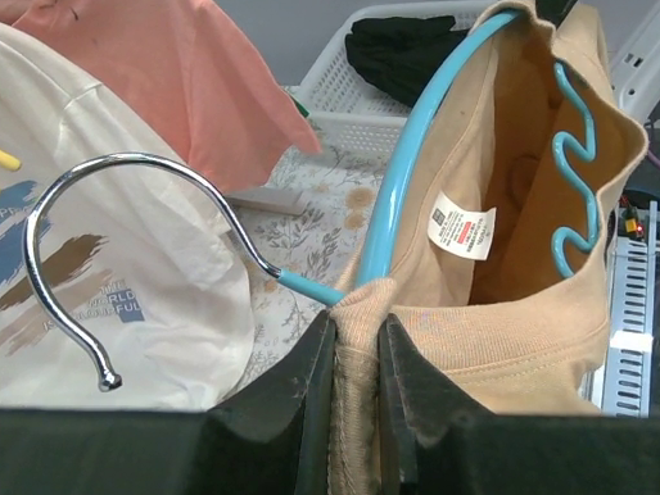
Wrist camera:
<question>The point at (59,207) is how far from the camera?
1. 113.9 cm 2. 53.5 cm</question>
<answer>2</answer>
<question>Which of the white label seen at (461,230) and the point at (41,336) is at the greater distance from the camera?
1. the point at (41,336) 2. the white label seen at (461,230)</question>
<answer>1</answer>
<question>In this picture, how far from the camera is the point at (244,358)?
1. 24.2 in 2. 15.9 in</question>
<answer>1</answer>
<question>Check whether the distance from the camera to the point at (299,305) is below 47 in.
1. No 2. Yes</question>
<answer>2</answer>
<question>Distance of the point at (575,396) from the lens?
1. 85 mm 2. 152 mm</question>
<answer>2</answer>
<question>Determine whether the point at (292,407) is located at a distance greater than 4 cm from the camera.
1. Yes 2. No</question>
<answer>1</answer>
